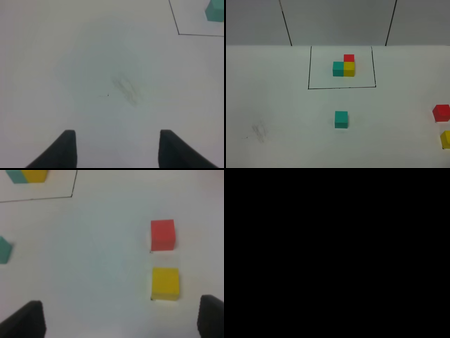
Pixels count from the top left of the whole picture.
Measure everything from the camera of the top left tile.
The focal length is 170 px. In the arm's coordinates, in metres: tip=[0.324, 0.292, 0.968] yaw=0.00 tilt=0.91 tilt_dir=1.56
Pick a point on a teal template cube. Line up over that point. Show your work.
Teal template cube: at (214, 11)
Where the gripper would land: (110, 165)
Error right in the image ≈ 0.239 m
Error up in the image ≈ 0.320 m
Image right, in the arm's axes = (cos(yaw), sin(yaw)) = (cos(0.00), sin(0.00)) = (1.000, 0.000)
Image up, in the arm's axes = (-sin(yaw), cos(yaw)) = (0.000, 1.000)
Move = error right · image right + error up · image up = 0.239 · (1.000, 0.000) + 0.320 · (0.000, 1.000) = (0.239, 0.320) m
New position = tip + move = (0.324, 0.292) + (0.239, 0.320) = (0.563, 0.612) m
Length of the move = √(0.239² + 0.320²) = 0.399 m
Lined up to begin with (within 0.02 m)? 0.399 ≥ 0.02, so no
